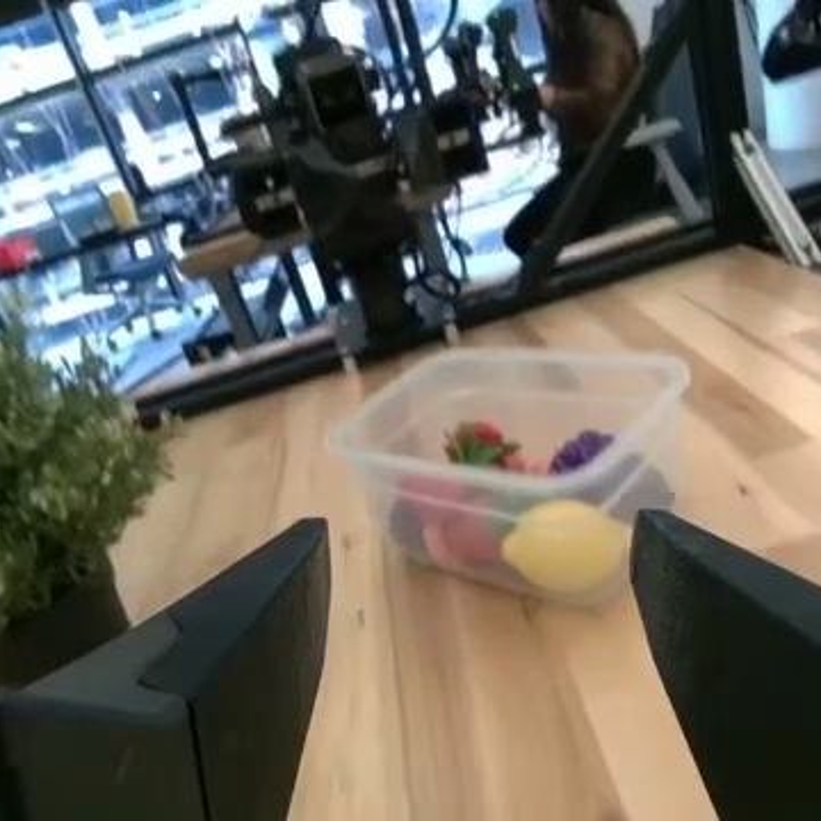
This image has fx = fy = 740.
Could you estimate how far the box seen at 525,532 is from the camera? Reply in plain English. Answer: From the viewpoint of this photo, the box seen at 525,532 is 33.1 cm away.
Can the hand, opened 10 cm, get around the box seen at 525,532? Write 1 for yes and 0 for no. Answer: 0
